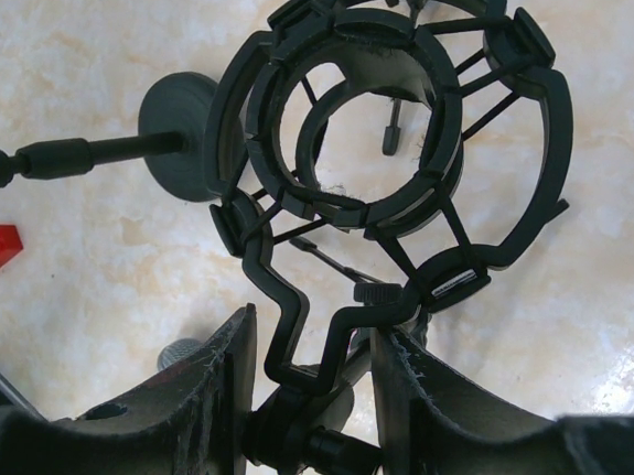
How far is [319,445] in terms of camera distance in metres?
0.120

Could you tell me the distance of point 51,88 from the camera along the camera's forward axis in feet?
1.713

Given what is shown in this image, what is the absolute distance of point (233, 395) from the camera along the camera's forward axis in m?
0.101

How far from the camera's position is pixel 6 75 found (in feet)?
1.817

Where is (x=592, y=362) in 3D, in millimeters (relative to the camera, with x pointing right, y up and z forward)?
(184, -83, 308)

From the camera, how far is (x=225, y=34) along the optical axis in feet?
1.413

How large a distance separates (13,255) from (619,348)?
594 mm

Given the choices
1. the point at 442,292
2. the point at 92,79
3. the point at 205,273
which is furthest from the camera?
the point at 92,79

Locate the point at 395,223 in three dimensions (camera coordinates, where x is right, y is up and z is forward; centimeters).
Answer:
(2.0, 0.4, 12.3)

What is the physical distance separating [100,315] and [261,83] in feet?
1.408

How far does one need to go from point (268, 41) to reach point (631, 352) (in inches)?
11.82

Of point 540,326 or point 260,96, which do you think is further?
point 540,326

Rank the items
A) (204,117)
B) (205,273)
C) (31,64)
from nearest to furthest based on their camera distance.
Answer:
(204,117), (205,273), (31,64)

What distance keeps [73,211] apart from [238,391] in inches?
18.56

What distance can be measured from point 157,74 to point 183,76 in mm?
66

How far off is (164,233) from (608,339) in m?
0.376

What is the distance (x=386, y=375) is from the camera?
4.27 inches

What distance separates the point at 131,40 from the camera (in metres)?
0.476

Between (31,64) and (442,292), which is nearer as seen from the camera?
(442,292)

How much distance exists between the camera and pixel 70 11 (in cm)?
51.1

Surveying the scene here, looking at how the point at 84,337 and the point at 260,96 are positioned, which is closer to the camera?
the point at 260,96

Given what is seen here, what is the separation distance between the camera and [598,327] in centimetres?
30.8

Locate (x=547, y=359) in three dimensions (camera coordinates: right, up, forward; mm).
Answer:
(159, -84, 320)
